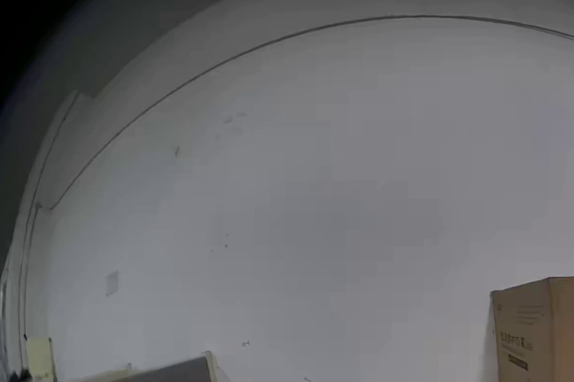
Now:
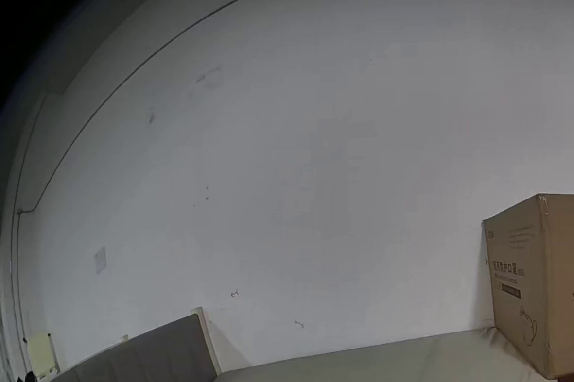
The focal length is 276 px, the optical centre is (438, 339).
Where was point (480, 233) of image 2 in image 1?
[488, 304]
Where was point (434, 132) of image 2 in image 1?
[446, 200]
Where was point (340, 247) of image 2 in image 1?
[353, 309]
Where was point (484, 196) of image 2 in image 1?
[492, 265]
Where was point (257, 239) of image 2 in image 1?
[271, 293]
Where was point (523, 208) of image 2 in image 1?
[534, 289]
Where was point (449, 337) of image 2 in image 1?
out of view
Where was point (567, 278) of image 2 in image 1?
[573, 356]
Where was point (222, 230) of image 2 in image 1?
[235, 279]
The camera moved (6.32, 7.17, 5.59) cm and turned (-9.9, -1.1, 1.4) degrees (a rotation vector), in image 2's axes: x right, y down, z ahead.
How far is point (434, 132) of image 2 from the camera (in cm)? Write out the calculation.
Same point in image 1: (446, 200)
Lens distortion: too large to triangulate
Depth ≈ 102.6 cm
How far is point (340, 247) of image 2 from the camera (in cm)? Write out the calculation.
Same point in image 1: (353, 309)
Lens distortion: too large to triangulate
Depth ≈ 114.9 cm
